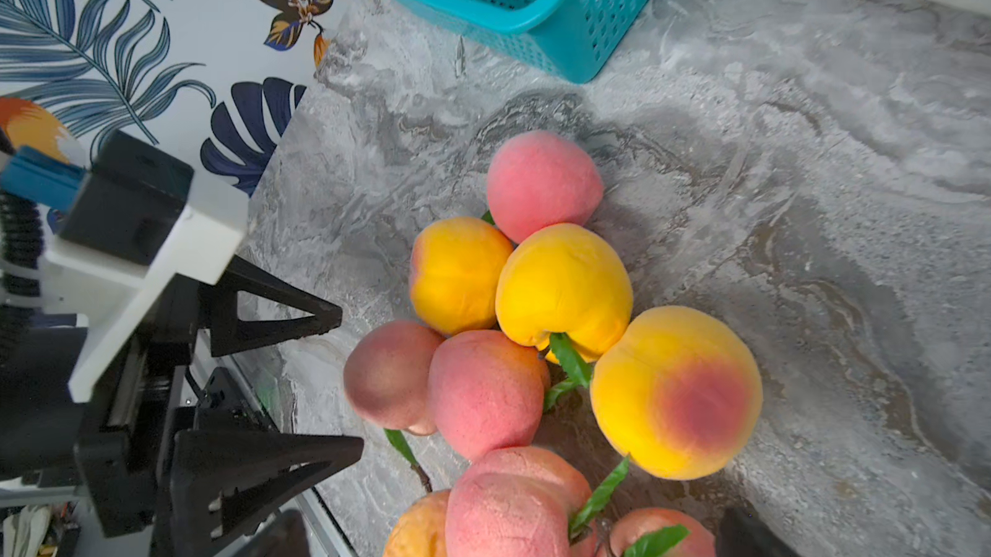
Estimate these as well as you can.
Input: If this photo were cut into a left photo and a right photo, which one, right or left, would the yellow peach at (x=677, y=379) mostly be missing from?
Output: Left
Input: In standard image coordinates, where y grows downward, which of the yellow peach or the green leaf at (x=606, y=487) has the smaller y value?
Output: The yellow peach
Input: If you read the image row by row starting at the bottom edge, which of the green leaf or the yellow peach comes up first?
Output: The green leaf
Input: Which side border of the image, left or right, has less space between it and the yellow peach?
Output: Right
